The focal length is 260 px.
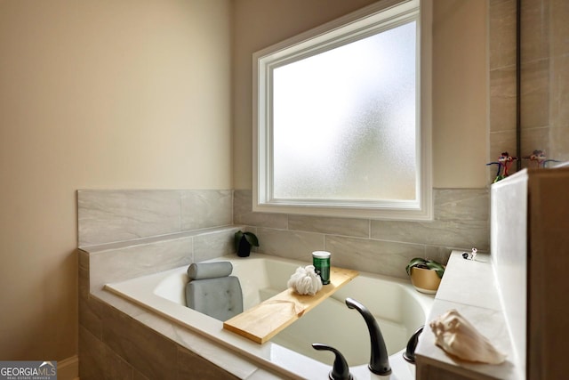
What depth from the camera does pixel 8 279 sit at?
118cm

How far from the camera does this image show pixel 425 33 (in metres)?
1.37

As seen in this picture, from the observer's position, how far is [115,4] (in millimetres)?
1505

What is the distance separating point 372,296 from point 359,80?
1.34 m

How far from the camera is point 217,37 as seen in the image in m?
2.10

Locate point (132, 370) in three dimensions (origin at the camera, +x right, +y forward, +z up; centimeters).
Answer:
(-60, 101, -70)

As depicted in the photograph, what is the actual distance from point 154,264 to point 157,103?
1029mm

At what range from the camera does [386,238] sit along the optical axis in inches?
58.9

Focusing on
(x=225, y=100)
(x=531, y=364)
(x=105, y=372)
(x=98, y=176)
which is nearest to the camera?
(x=531, y=364)

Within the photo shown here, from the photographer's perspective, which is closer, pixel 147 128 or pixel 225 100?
pixel 147 128

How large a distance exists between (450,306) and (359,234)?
90 centimetres

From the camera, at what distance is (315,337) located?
1.43 metres

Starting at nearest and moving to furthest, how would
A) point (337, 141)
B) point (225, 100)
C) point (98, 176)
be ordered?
point (98, 176) < point (337, 141) < point (225, 100)

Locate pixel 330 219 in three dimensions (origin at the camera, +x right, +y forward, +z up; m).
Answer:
(0.30, 1.71, -0.19)

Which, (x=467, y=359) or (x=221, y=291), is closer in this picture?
(x=467, y=359)

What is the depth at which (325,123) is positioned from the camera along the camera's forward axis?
6.09 ft

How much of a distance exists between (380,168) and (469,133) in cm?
49

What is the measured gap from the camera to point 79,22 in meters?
1.37

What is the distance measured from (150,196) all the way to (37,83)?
0.77m

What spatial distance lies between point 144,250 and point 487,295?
1557 millimetres

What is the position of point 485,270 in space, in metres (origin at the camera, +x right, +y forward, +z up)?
(0.77, 0.99, -0.31)

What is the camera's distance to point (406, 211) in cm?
142

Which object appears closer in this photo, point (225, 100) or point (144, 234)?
point (144, 234)
